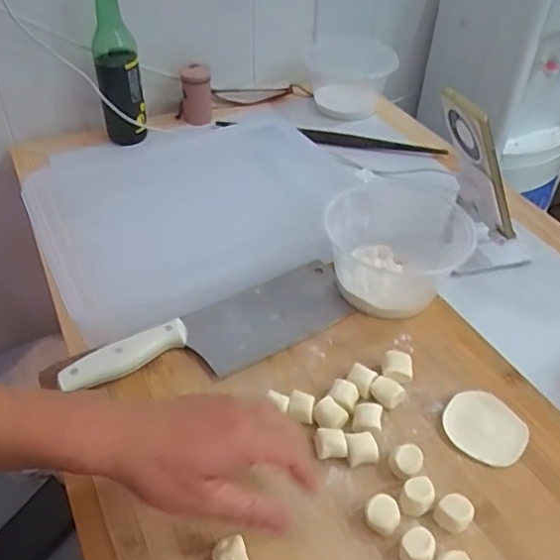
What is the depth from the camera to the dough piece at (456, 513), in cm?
41.8
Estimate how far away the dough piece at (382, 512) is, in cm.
41.4
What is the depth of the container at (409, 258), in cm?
57.0
